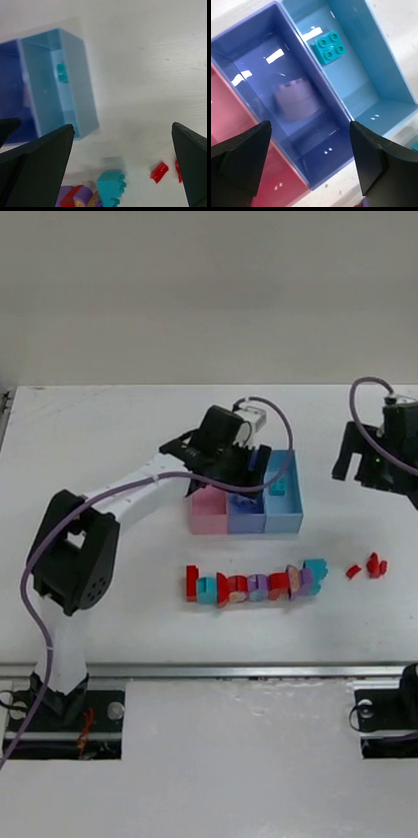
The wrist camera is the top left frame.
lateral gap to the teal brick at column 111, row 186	23 mm left.
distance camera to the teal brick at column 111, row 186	283 mm.
